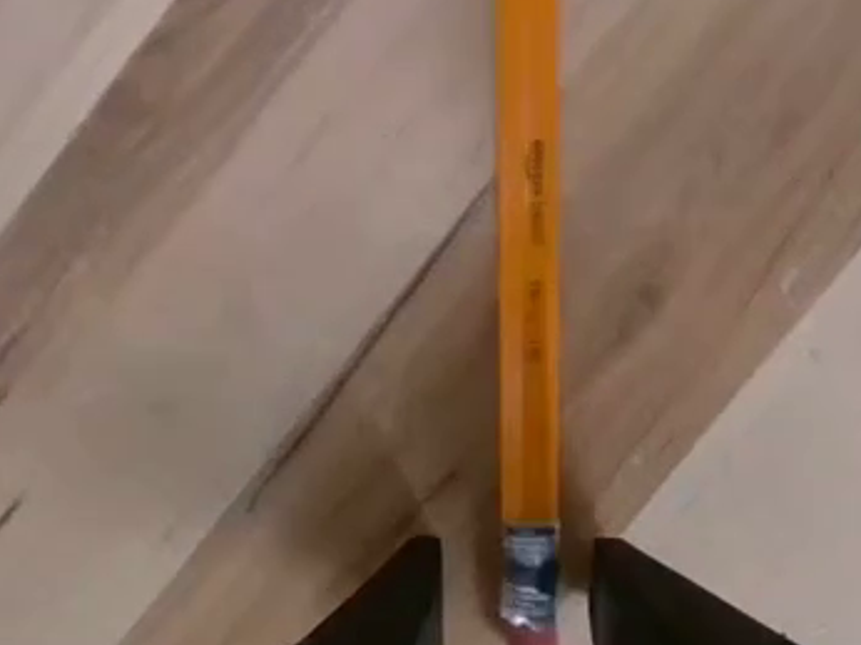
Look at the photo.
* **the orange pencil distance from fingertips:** 54 mm
